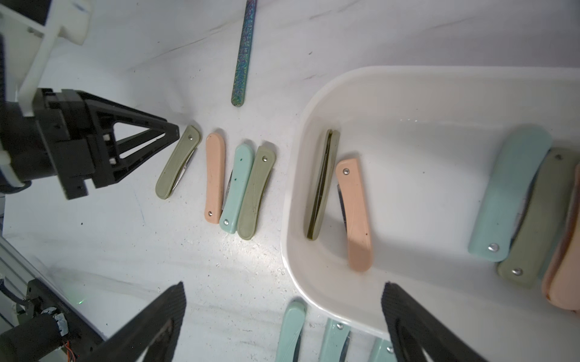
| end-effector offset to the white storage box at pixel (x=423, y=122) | 12.1 cm to the right, 5.2 cm up, 11.7 cm forward |
